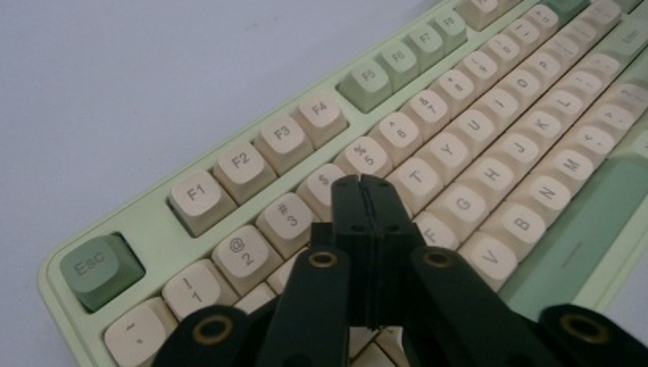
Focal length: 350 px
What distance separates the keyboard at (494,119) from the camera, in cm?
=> About 14.8 centimeters.
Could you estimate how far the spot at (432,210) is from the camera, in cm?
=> About 12.7 centimeters.
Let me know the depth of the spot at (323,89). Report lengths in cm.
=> About 15.5 centimeters.
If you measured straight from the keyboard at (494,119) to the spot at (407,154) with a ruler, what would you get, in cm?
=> About 4.4 centimeters.
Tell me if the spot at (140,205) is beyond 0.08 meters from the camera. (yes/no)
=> Yes.
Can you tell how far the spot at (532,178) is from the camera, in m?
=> About 0.136 meters.
